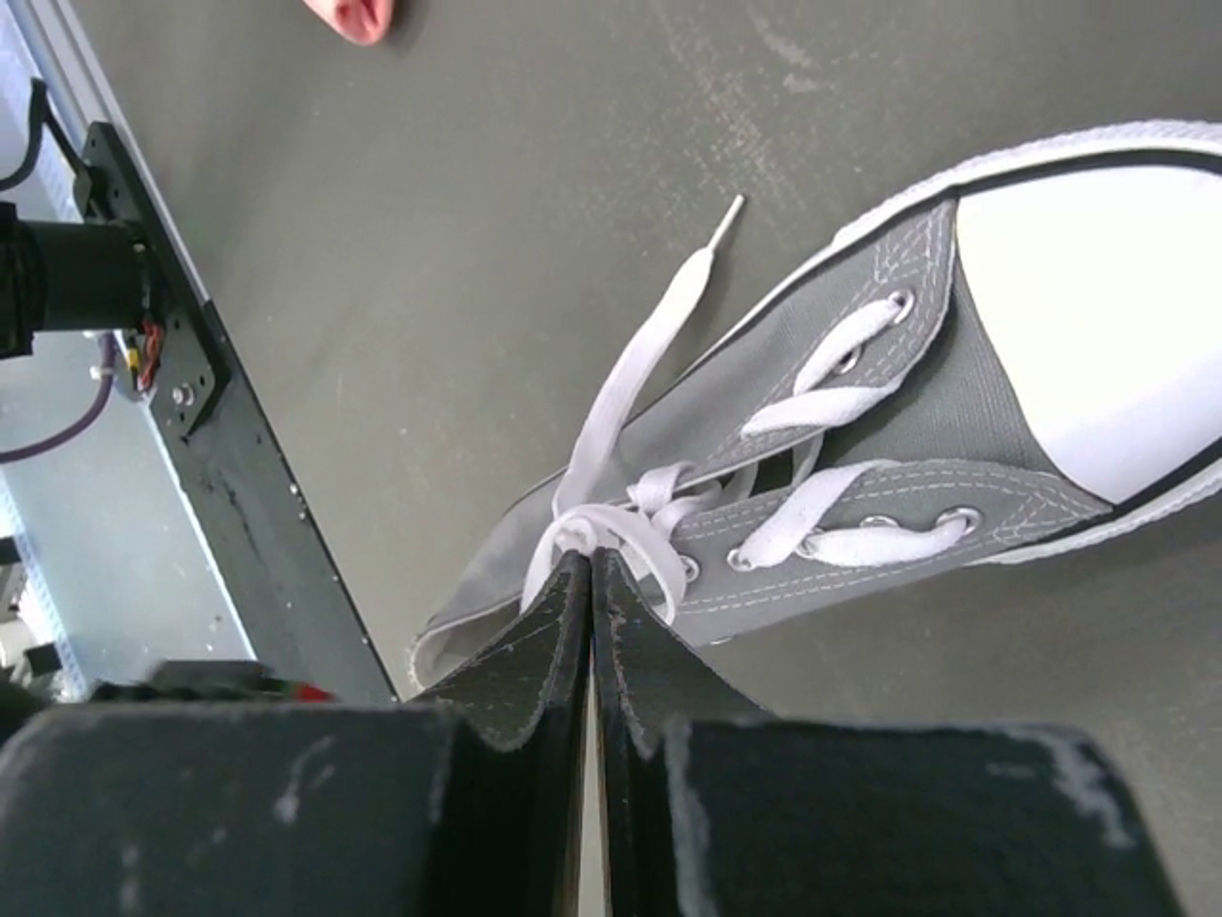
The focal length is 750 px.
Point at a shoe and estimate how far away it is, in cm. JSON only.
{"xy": [982, 381], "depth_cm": 15.4}
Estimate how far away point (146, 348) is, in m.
0.47
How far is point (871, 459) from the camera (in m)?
0.17
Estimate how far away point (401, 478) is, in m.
0.35
